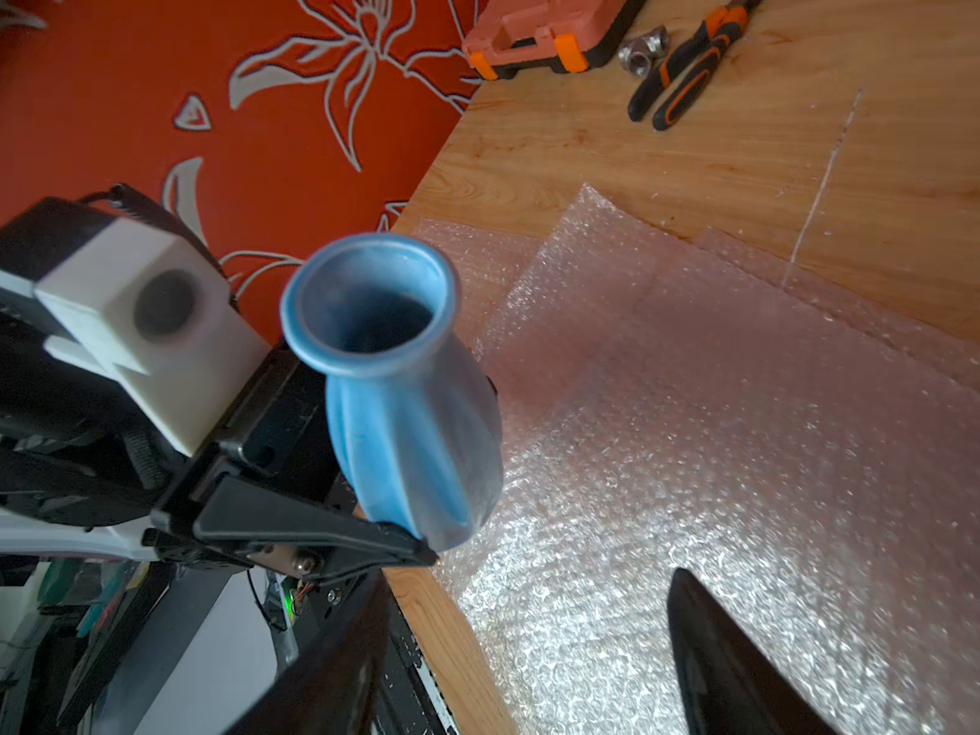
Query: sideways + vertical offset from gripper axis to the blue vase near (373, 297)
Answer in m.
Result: 0.043 left and 0.052 up
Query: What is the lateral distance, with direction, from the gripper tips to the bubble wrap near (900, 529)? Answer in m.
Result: 0.180 right
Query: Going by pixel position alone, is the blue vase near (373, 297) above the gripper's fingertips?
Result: yes
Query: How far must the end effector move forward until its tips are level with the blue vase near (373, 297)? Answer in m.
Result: 0.042
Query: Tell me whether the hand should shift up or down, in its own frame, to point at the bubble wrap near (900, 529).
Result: down
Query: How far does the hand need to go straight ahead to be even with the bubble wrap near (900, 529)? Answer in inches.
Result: 3.3
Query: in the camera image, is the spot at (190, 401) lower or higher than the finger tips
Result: higher
